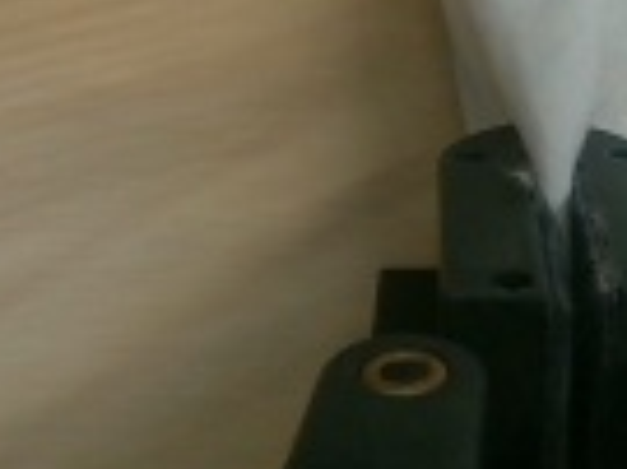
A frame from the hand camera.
How far does the camera sit from pixel (424, 406)? Give it in centimetres. Number only.
6.9
Pixel (253, 313): less than 21 centimetres from camera?
Yes
From pixel (327, 225), how far is pixel (424, 406)? Give it in centimetres. Number only.
5.0
